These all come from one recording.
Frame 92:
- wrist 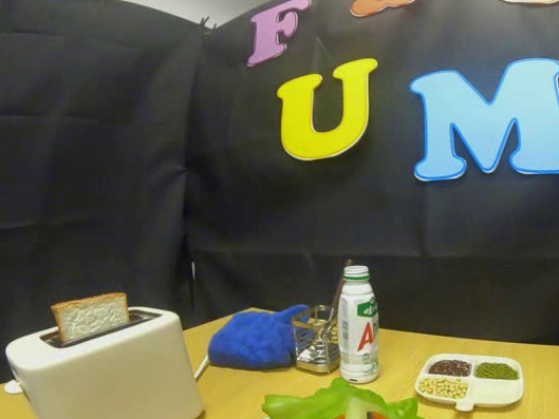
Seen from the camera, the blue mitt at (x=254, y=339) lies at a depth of 59.4 centimeters.
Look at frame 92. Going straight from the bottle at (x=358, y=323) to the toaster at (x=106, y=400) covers 37.1 centimeters.
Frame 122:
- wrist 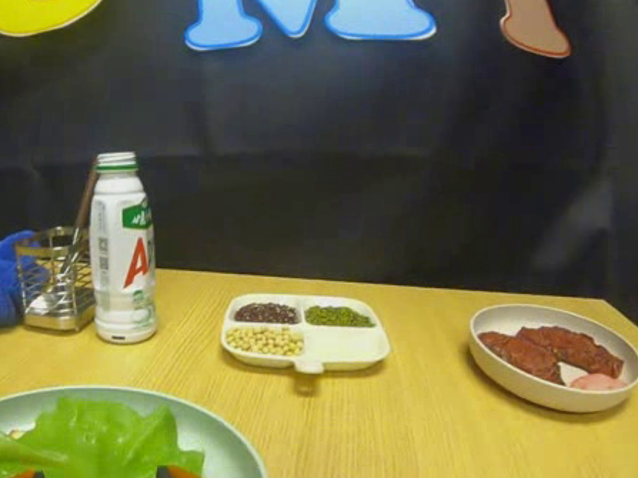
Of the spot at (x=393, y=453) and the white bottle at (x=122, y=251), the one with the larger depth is the white bottle at (x=122, y=251).
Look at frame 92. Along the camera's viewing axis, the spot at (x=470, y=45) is 63.5 centimeters out.
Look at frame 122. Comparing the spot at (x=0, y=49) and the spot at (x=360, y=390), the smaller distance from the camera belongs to the spot at (x=360, y=390).
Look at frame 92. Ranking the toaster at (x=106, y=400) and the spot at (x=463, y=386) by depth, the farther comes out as the spot at (x=463, y=386).
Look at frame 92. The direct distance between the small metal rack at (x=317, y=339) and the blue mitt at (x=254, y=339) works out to 12.2 centimeters.
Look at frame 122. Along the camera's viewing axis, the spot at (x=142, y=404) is 27.8 centimeters out.
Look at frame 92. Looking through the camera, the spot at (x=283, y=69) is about 105.1 centimeters away.
